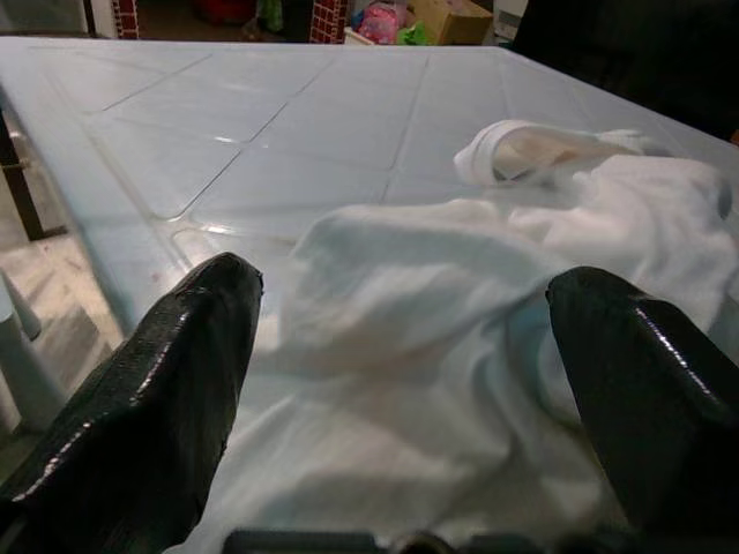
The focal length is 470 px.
Point x=147, y=382 or the white cloth at x=461, y=347, which one's closer?
Answer:
point x=147, y=382
Say the depth of point x=328, y=65. Use centimeters.
Answer:
around 53.4 centimetres
With point x=589, y=373 as zero, what's the depth of point x=128, y=222? Use centimeters.
Answer:
around 16.7 centimetres
How far does point x=441, y=109 lie from the point of view of this shot? Use centimeters.
Answer:
around 48.6 centimetres
If I'm looking through this camera, how far away is point x=271, y=233? Use centimeters.
Answer:
around 26.8 centimetres
